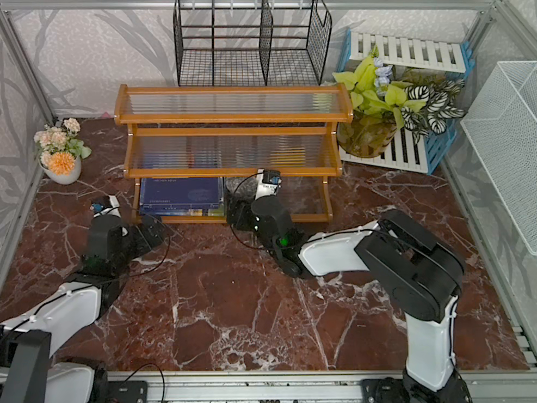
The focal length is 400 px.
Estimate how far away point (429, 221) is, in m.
1.006
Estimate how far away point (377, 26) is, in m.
1.047
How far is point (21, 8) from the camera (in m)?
0.983
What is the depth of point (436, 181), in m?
1.082
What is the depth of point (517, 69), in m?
0.824
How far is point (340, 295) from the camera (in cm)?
88.8
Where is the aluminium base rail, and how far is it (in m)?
(533, 397), 0.771 m
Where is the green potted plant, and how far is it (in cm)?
(371, 127), 107.3 cm
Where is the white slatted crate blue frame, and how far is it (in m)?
(407, 57), 0.987 m
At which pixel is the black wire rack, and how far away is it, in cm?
(222, 38), 107.1 cm
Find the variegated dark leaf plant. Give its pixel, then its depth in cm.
(438, 92), 91.3 cm
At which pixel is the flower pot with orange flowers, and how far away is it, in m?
(61, 154), 0.997 m
